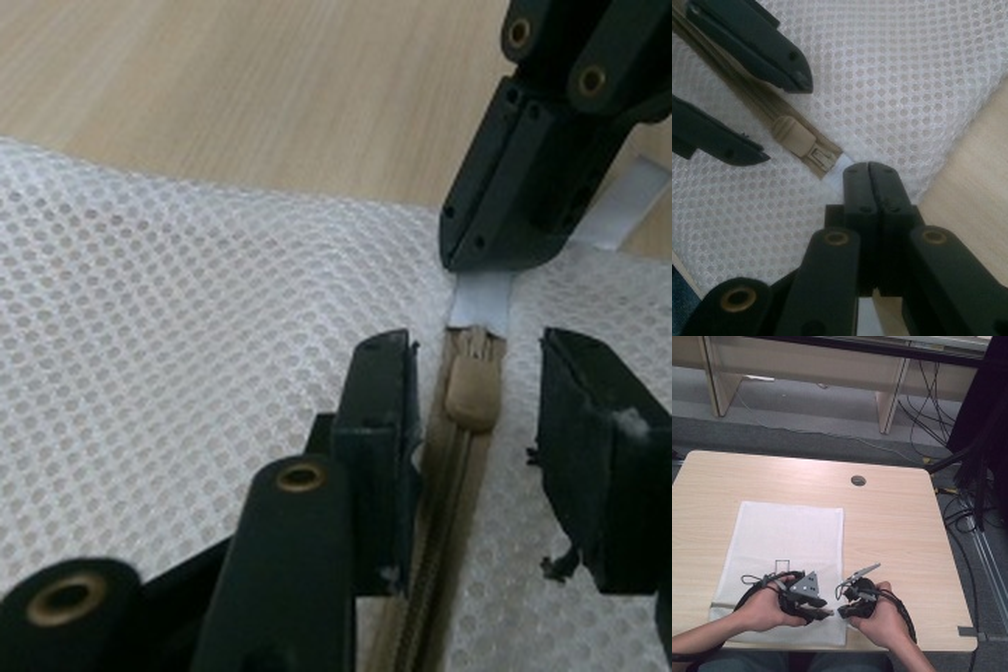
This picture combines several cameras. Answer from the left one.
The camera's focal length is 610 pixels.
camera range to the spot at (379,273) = 13.7 cm.
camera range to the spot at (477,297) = 13.3 cm.
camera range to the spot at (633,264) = 13.3 cm.
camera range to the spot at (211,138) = 16.7 cm.
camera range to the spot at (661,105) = 9.4 cm.
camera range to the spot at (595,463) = 6.9 cm.
